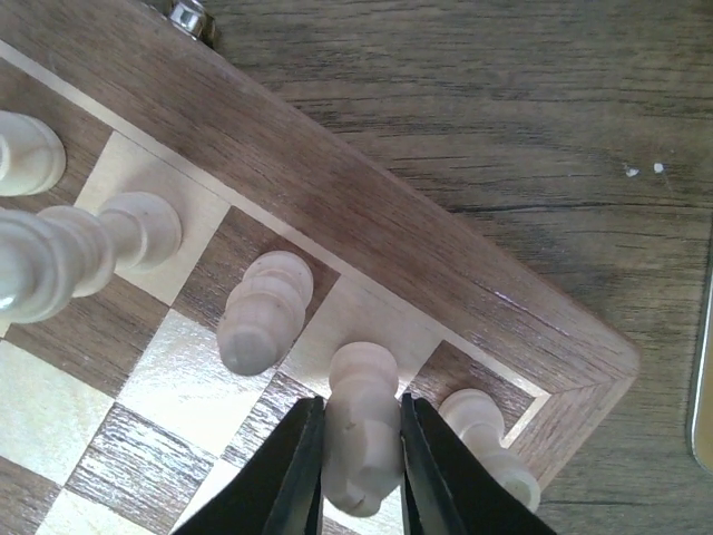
the beige pawn seen at 471,412 approach depth from fingertips (mm) ... 9
claw tip to the board seen at 127,422 distance (mm) ... 63
side offset from the gripper to the beige pawn seen at 471,412 (mm; count right as positive) ... +27
